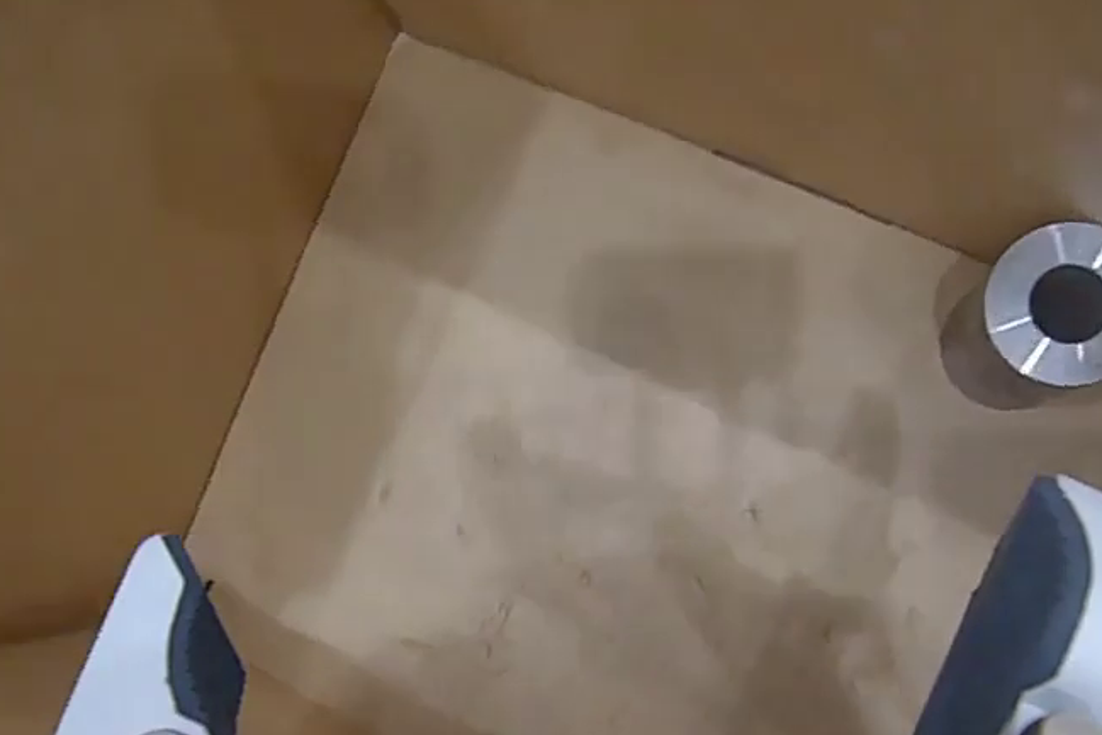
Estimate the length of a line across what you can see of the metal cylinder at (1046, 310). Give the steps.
True size ≈ 4.0 cm
Edge pixels: (1022, 237), (1073, 390)
Size in the image = √((1073 - 1022)² + (390 - 237)²) = 161 px
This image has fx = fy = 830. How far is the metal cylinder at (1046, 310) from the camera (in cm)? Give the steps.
Depth = focal length · true size / size in the image = 830 · 4.0 / 161 = 20.6 cm
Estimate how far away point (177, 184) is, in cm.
23.1
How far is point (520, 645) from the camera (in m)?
0.271
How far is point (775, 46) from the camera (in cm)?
18.8
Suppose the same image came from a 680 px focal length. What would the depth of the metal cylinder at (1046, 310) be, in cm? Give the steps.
Depth = focal length · true size / size in the image = 680 · 4.0 / 161 = 16.9 cm
